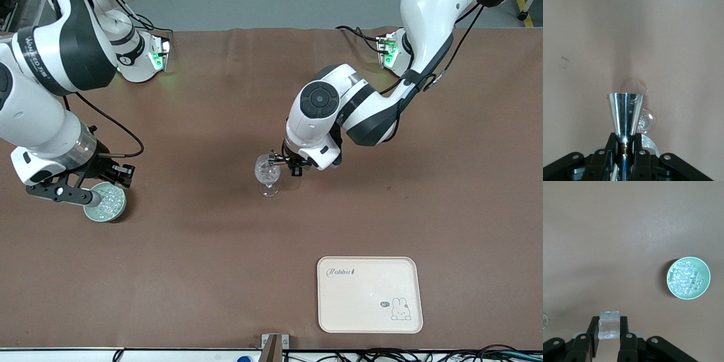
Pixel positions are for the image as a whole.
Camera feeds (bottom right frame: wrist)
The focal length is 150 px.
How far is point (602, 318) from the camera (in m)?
0.145
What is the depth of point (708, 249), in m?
0.496
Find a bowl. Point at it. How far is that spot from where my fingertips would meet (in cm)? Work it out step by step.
Where the fingertips would meet: at (609, 324), depth ≈ 16.4 cm
Bowl: at (687, 278), depth ≈ 49.0 cm
Forward = object depth − fingertip depth = 49.0 − 16.4 = 32.6 cm
Right of the fingertips ≈ 23.7 cm
Down from the fingertips ≈ -3.2 cm
Straight-line distance = √(forward² + right² + down²) = √(32.6² + 23.7² + (-3.2)²) = 40.4 cm
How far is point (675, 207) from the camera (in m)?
0.480
